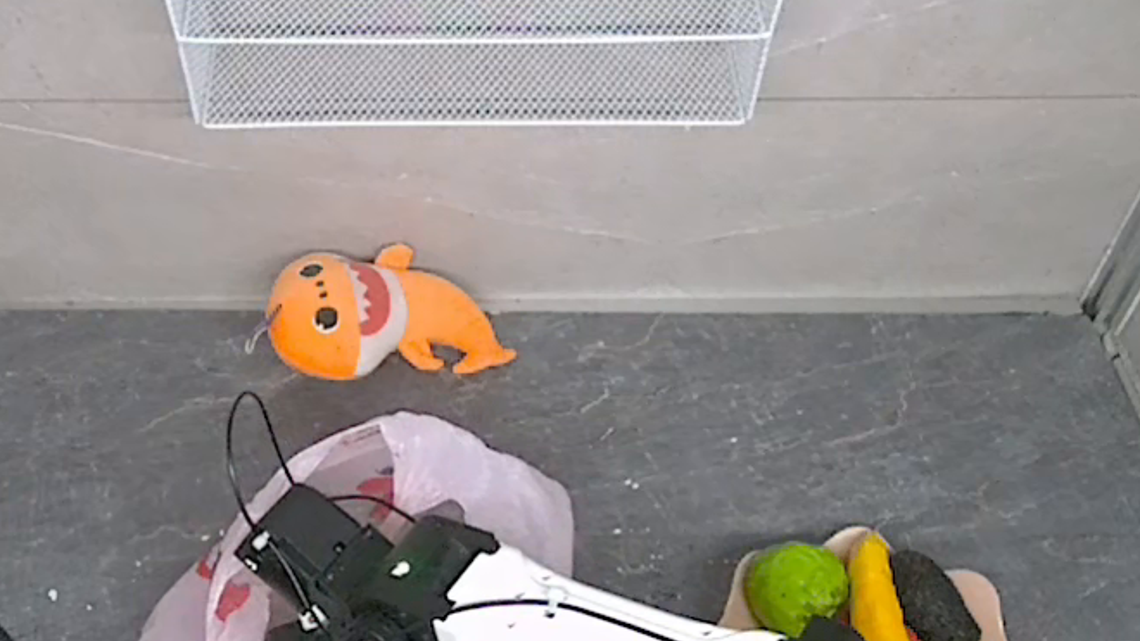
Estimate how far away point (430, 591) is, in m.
0.674
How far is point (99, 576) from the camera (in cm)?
104.3
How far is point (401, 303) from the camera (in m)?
1.150
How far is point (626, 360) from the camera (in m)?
1.195
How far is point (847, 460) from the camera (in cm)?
112.1
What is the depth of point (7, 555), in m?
1.055
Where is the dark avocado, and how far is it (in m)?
(940, 619), 0.932 m
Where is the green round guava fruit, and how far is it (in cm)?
(786, 584), 92.4 cm
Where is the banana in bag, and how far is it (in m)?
(874, 560), 0.945 m
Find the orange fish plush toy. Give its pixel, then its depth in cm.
(335, 317), 111.3 cm
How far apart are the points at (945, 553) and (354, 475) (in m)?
0.511
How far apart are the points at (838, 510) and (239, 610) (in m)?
0.534
